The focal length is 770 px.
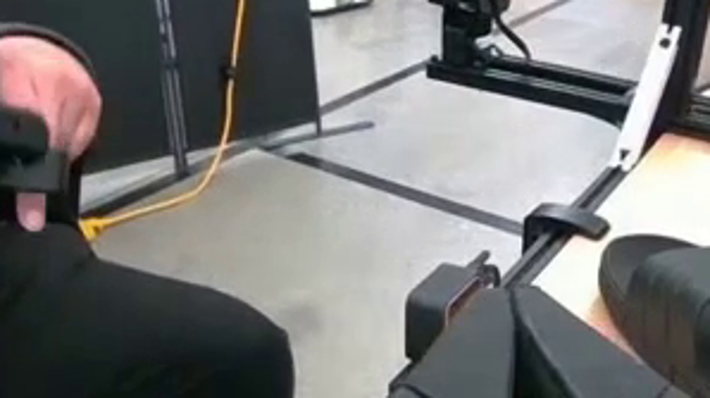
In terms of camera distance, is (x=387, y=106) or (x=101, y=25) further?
(x=387, y=106)

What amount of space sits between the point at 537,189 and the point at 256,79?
3.400 feet

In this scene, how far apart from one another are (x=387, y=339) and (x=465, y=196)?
2.621 ft

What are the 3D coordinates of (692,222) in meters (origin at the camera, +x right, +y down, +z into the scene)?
(0.275, 0.020, 0.615)

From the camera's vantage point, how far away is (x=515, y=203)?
8.200 ft

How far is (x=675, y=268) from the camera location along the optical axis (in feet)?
1.447

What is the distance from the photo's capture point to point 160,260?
2.258m

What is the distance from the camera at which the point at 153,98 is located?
8.343 feet

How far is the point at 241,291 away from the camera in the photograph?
2103mm

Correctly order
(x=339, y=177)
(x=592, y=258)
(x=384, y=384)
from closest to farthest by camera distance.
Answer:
(x=592, y=258)
(x=384, y=384)
(x=339, y=177)

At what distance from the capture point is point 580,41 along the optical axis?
3.855 m

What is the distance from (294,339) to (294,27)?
126.3 centimetres

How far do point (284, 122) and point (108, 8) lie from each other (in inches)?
31.54

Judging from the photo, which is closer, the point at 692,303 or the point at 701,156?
the point at 692,303

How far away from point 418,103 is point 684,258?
290.8 cm

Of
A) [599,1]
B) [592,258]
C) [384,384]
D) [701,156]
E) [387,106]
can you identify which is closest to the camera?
[592,258]

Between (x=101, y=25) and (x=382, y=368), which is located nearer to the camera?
(x=382, y=368)

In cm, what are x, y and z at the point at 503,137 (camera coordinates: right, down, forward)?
(57.7, -23.8, 298.3)

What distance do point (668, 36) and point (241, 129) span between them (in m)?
2.205

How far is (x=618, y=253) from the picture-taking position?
0.508 m

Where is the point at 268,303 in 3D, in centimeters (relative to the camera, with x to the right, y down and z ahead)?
(-21.8, 27.0, 205.3)

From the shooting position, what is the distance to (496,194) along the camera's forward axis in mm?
2555

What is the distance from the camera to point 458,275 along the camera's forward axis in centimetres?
46.0
